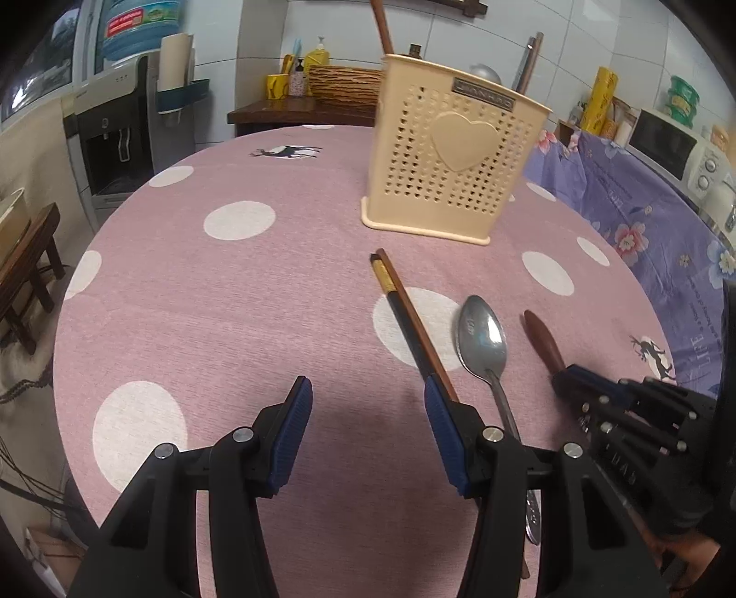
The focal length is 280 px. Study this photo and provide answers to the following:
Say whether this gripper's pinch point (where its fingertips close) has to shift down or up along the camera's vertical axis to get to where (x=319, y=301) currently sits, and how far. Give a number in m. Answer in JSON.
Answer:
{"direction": "up", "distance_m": 0.040}

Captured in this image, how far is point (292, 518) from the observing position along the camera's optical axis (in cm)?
9.7

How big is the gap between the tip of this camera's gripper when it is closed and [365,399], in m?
0.019

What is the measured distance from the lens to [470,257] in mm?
247

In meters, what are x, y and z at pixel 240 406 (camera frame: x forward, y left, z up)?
(0.129, 0.066, -0.051)

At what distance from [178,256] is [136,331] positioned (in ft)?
0.254

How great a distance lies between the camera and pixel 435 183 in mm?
218

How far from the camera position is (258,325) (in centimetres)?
16.4

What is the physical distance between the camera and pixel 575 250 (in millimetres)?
321

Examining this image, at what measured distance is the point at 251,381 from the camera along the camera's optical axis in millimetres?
140

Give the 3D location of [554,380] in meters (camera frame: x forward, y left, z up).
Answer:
(0.162, -0.129, -0.050)

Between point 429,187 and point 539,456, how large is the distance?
0.707 ft

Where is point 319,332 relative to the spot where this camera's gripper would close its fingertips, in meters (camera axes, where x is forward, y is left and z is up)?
(0.038, 0.030, 0.021)

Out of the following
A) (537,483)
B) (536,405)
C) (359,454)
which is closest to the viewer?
(537,483)

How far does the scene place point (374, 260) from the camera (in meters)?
0.215

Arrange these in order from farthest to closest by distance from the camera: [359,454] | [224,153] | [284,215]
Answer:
1. [224,153]
2. [284,215]
3. [359,454]

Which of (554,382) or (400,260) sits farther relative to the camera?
(400,260)

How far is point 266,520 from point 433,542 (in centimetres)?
7.8

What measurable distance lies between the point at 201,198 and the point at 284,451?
0.295m

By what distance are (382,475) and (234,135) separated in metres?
0.995

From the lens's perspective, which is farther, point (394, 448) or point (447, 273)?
point (447, 273)

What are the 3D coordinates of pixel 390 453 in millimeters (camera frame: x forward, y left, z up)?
(126, -11, -71)

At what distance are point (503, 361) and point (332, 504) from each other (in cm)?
13.0

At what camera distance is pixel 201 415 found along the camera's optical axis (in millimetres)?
120

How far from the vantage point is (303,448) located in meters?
0.121

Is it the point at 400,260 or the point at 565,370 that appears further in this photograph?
the point at 400,260

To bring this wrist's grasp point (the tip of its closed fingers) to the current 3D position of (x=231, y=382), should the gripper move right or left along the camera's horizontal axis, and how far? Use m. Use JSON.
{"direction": "left", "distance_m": 0.074}
